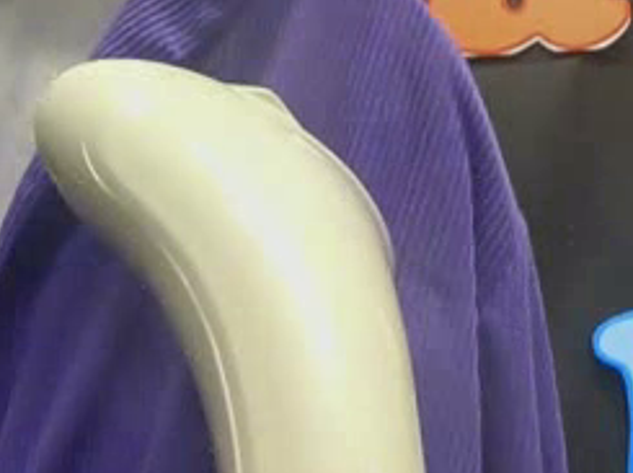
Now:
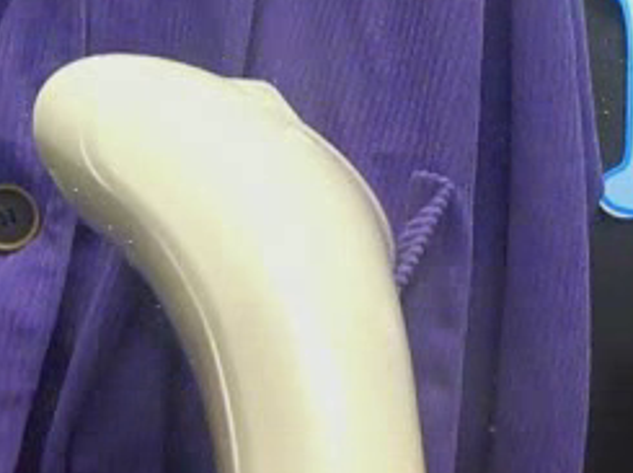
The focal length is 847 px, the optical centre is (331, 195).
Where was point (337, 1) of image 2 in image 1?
out of view
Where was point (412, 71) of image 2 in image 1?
out of view
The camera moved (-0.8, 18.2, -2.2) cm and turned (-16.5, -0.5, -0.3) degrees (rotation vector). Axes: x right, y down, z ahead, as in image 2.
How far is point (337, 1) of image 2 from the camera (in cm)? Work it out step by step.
In image 1: out of view, so can't triangulate
Depth ≈ 27.0 cm
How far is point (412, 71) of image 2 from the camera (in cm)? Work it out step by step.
In image 1: out of view, so can't triangulate
Depth ≈ 26.7 cm
